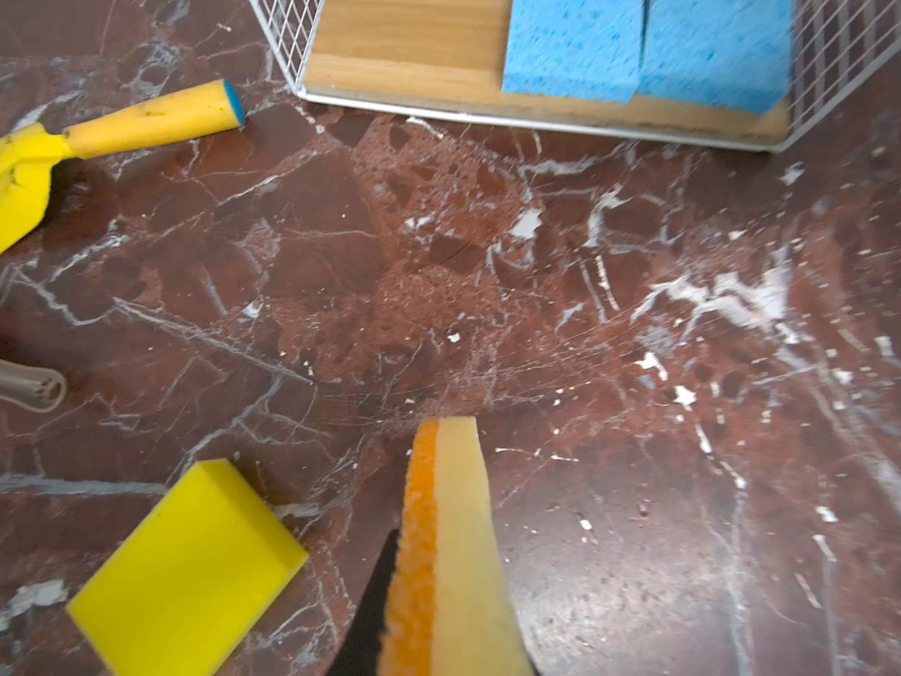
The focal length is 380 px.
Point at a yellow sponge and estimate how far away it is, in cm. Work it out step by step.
Pixel: (190, 581)
Opposite edges: (133, 533), (245, 634)
Span in the image = sqrt((245 - 133)^2 + (634 - 533)^2) = 151 px
Actual span: about 7.2 cm
Depth = focal length * actual span / span in the image = 380 * 7.2 / 151 = 18.1 cm
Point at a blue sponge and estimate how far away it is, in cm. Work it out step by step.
Pixel: (573, 40)
Opposite edges: (508, 41), (641, 52)
Span in the image = sqrt((641 - 508)^2 + (52 - 41)^2) = 133 px
Actual span: about 7.6 cm
Depth = focal length * actual span / span in the image = 380 * 7.6 / 133 = 21.7 cm
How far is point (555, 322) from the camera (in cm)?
21.7
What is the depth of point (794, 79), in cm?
21.3
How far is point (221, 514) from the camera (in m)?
0.19
